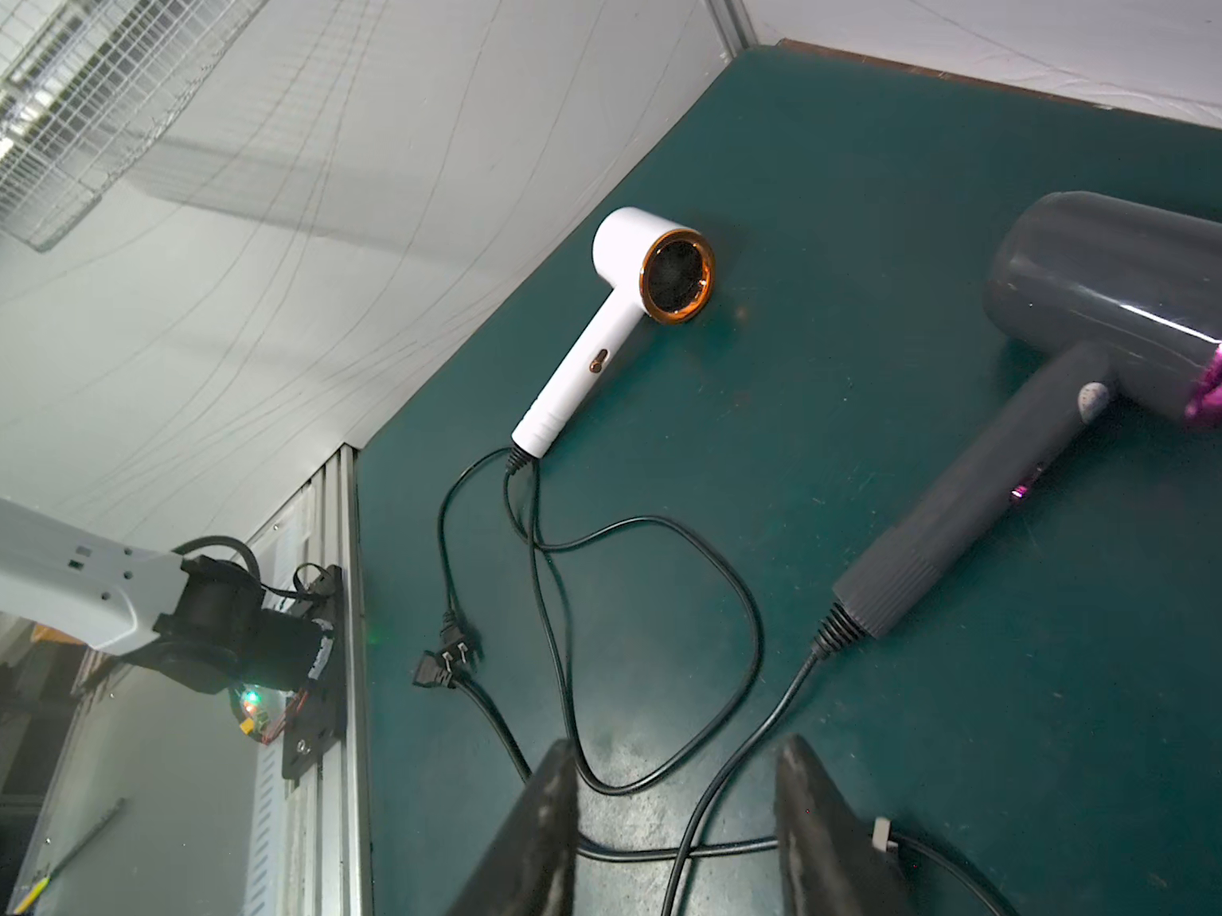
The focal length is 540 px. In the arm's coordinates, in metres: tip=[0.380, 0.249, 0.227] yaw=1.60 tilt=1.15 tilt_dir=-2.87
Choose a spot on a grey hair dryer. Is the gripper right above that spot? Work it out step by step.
Grey hair dryer: at (1125, 289)
Spot straight below the gripper: (890, 842)
Error right in the picture: about 0.159 m
Error up in the picture: about 0.194 m
Picture right, in the arm's axes = (cos(yaw), sin(yaw)) = (cos(1.60), sin(1.60)) = (-0.029, 1.000)
Picture up, in the arm's axes = (-sin(yaw), cos(yaw)) = (-1.000, -0.029)
Move = error right * picture right + error up * picture up = 0.159 * (-0.029, 1.000) + 0.194 * (-1.000, -0.029) = (-0.199, 0.153) m
Goal = tip + move = (0.380, 0.249) + (-0.199, 0.153) = (0.181, 0.402) m
Distance to move = sqrt((-0.199)^2 + 0.153^2) = 0.251 m
Lined up (within 0.02 m)? 0.251 >= 0.02, so no
